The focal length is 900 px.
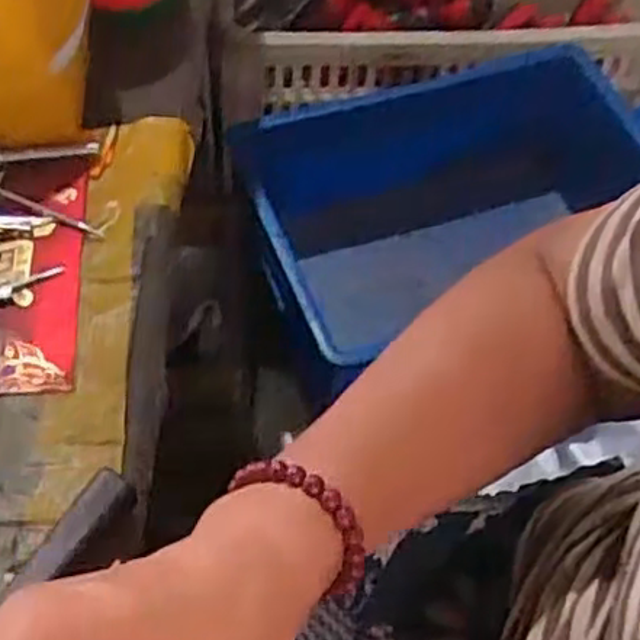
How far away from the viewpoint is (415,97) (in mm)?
1045

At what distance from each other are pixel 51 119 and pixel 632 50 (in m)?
0.81

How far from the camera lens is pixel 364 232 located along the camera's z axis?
44.67 inches

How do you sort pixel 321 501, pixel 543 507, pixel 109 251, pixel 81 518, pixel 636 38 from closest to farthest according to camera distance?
pixel 321 501
pixel 81 518
pixel 109 251
pixel 543 507
pixel 636 38

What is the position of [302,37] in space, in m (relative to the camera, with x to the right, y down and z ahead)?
(-0.023, -0.322, 1.092)

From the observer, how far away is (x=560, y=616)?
1.460 feet

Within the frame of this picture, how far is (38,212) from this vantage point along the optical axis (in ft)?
1.60

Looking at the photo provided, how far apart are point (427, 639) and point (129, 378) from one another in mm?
222

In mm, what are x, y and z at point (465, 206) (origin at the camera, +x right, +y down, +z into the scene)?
(178, -137, 1168)

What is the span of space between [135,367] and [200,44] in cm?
25.1

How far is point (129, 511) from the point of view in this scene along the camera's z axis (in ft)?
1.20

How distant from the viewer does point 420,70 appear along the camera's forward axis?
114.7 centimetres

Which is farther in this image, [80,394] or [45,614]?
[80,394]

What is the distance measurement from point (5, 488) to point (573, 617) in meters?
0.27

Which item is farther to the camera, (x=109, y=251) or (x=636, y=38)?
(x=636, y=38)

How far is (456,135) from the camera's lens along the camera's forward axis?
43.35 inches

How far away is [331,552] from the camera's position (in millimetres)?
313

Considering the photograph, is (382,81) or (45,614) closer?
(45,614)

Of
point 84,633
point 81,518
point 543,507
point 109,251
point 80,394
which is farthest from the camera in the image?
point 543,507

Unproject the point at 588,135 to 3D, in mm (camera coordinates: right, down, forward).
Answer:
(324, -220, 1171)

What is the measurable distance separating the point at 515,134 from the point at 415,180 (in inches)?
5.15

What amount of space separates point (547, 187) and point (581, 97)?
0.11 meters

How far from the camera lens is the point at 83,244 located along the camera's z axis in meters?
0.48
